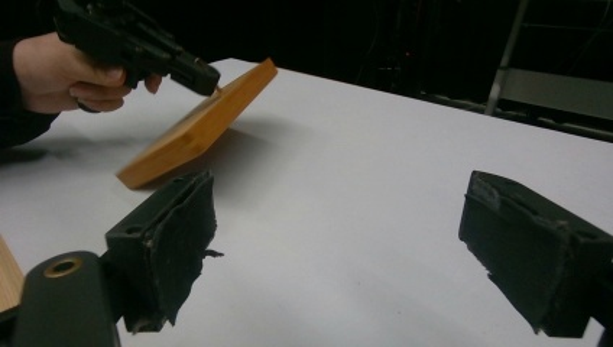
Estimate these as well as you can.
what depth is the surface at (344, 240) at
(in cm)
24.6
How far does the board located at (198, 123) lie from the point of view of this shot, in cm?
24.9
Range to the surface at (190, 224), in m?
0.079
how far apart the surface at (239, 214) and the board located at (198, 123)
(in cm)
8.4
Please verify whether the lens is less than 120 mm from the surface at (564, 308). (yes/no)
yes
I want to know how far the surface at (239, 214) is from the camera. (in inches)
10.8
